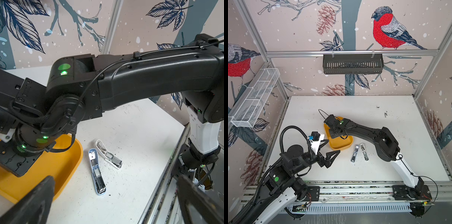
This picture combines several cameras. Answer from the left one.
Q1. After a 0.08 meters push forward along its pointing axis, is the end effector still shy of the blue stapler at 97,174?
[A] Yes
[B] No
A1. [A]

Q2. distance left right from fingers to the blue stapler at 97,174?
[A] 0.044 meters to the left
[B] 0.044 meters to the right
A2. [A]

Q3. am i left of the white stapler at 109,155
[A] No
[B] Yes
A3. [A]

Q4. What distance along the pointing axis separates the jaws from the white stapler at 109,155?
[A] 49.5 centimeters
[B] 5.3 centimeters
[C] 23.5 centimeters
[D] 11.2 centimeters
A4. [C]

